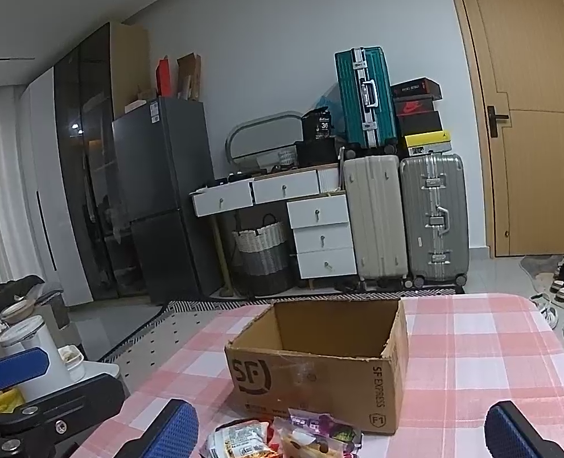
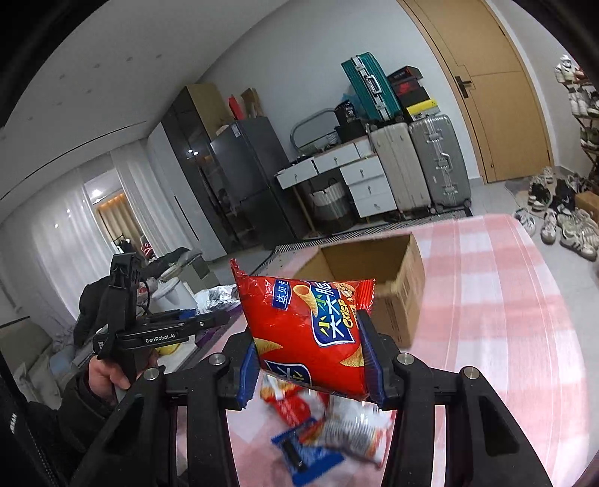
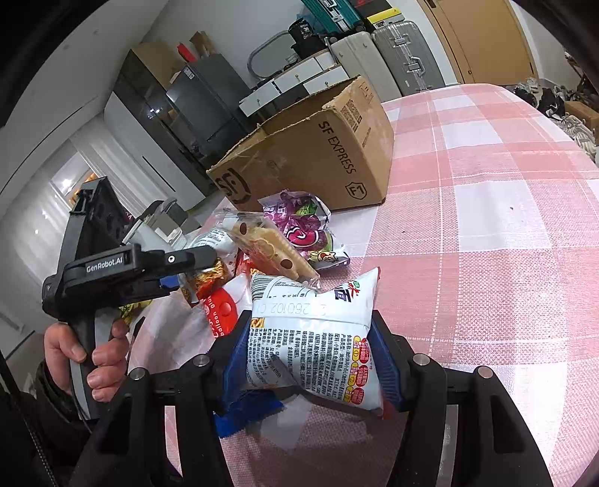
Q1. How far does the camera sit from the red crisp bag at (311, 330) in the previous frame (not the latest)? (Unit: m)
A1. about 0.10 m

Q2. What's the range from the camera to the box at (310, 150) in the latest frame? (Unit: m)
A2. about 0.20 m

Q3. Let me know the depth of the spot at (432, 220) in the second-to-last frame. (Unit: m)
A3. about 1.83 m

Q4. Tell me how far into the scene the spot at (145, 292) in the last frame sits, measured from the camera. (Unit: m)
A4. about 0.19 m

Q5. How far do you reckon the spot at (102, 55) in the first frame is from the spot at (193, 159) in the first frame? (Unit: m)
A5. about 1.66 m

